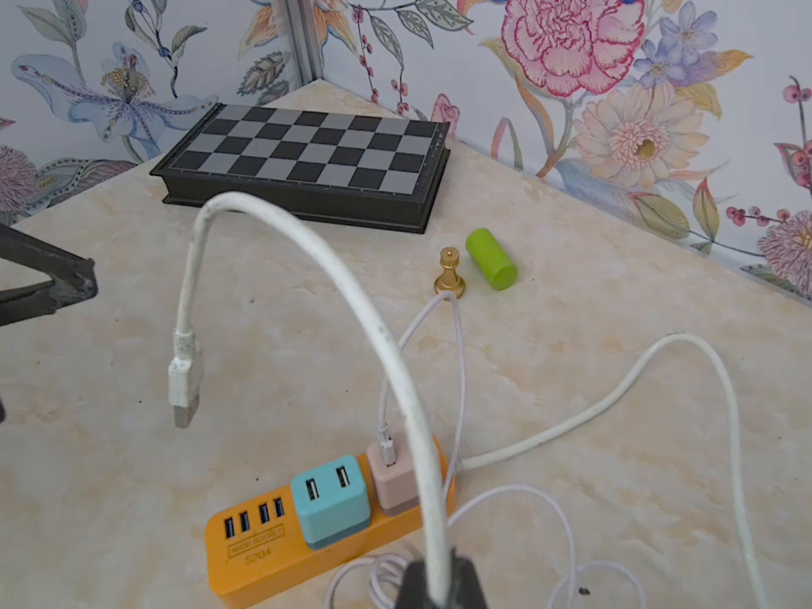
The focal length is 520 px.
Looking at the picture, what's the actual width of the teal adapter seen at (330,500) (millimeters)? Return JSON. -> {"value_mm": 39}
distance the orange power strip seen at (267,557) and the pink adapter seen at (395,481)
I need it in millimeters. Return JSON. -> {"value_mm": 93}
